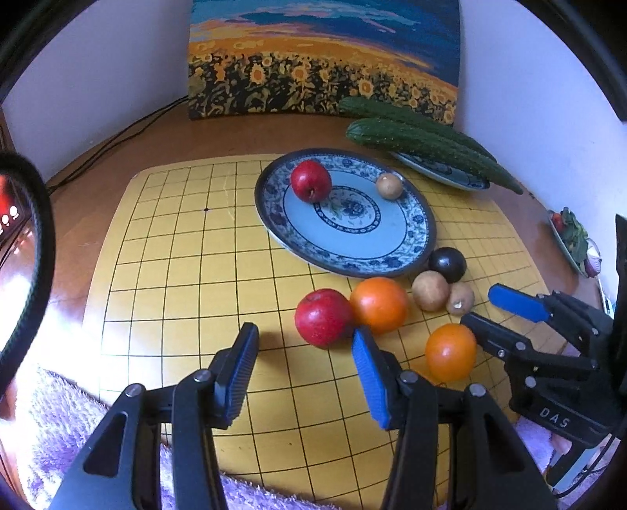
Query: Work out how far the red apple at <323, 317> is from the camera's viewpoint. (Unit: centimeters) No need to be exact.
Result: ~11 centimetres.
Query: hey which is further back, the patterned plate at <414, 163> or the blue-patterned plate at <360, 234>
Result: The patterned plate.
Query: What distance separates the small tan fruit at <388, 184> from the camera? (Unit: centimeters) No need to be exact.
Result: ~19 centimetres.
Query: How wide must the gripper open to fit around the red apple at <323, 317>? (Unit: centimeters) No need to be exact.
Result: ~3 centimetres.
